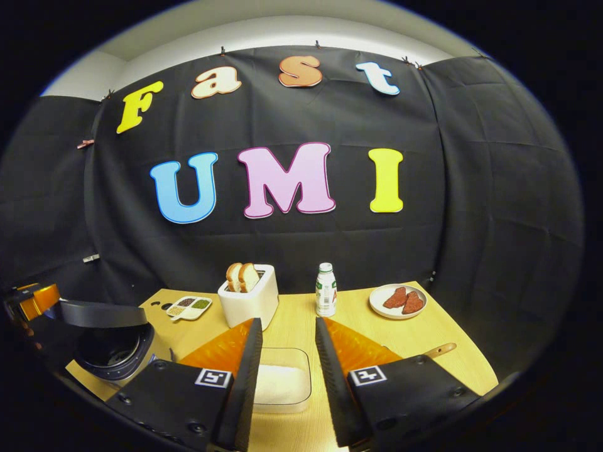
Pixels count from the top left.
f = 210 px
### Measure how far the small bottle seen at <326, 290> and the white toaster seen at <248, 299> are from each other. Reply in plain English.
That's roughly 22.8 cm.

### distance from camera to the white toaster seen at <248, 299>? Reply in plain English.
Around 47.3 cm.

### Does the small bottle seen at <326, 290> lie beyond 20 cm of the camera? True or false?
True

